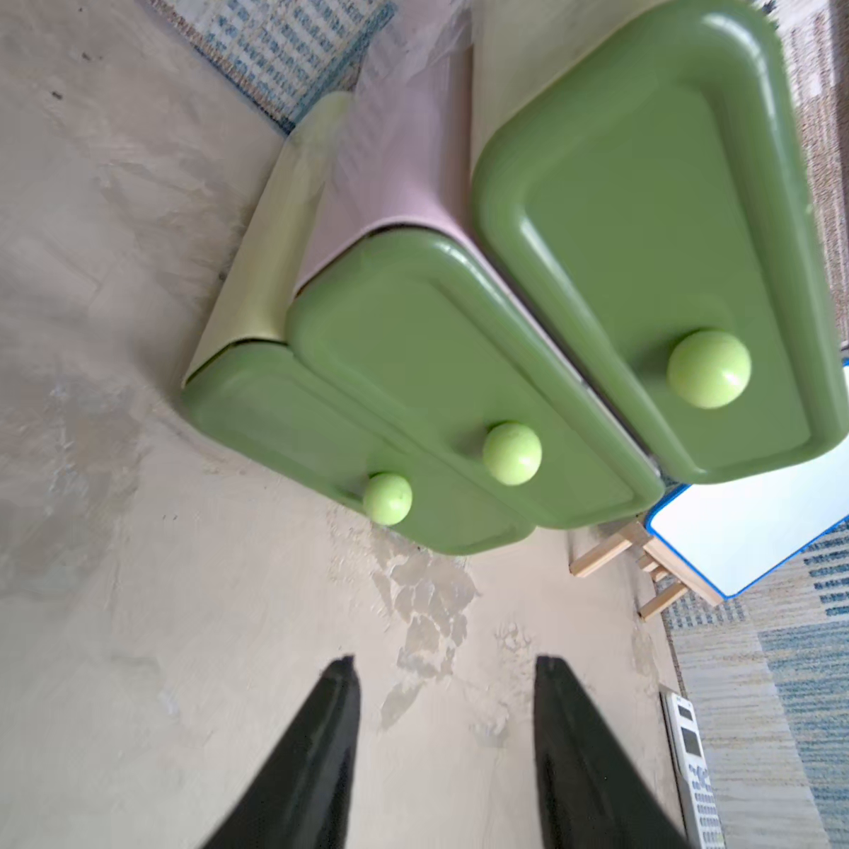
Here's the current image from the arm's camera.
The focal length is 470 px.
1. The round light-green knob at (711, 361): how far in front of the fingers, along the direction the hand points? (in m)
0.076 m more.
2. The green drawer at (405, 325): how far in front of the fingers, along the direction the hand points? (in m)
0.082 m more.
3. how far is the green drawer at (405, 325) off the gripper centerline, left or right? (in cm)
Something like 1.4 cm to the left.
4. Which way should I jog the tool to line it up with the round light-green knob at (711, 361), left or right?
From what I can see, right.
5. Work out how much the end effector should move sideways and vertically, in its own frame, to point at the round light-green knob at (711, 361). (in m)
Shift 0.081 m to the right and 0.035 m up.
